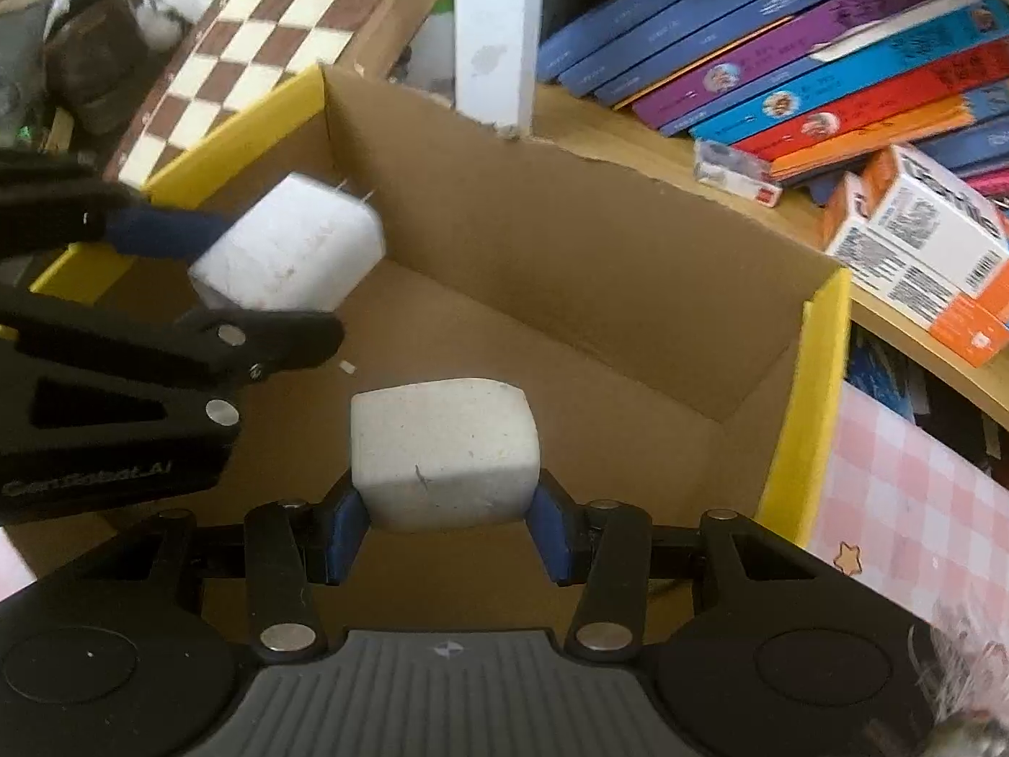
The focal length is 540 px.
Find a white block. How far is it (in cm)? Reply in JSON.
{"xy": [445, 453], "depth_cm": 12.4}
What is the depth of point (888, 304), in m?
0.23
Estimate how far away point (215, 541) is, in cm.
8.3
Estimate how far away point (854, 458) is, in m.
0.23
